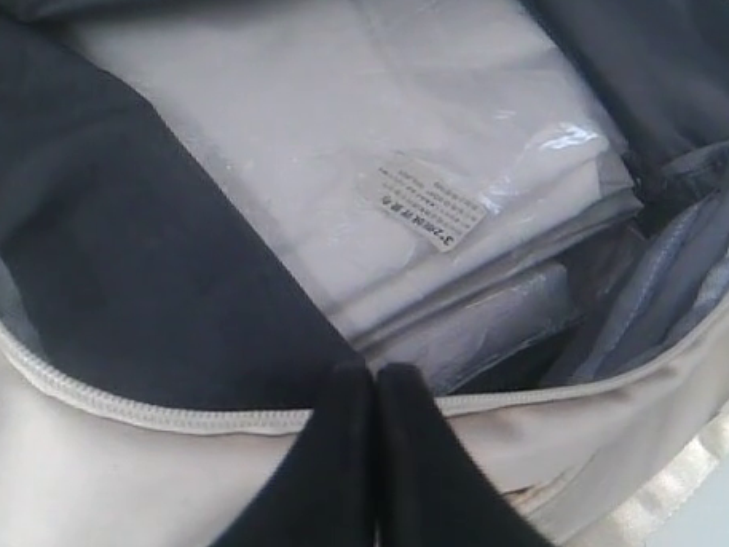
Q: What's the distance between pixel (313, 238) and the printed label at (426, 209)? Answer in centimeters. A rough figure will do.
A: 5 centimeters
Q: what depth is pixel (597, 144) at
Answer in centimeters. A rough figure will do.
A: Estimated at 35 centimeters.
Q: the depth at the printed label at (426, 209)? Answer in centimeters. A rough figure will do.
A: Roughly 33 centimeters from the viewpoint.
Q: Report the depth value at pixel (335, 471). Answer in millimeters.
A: It's roughly 87 millimeters from the lens.
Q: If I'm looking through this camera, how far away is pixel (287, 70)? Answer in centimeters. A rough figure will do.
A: Roughly 35 centimeters from the viewpoint.
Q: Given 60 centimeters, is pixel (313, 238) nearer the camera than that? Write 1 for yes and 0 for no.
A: 1
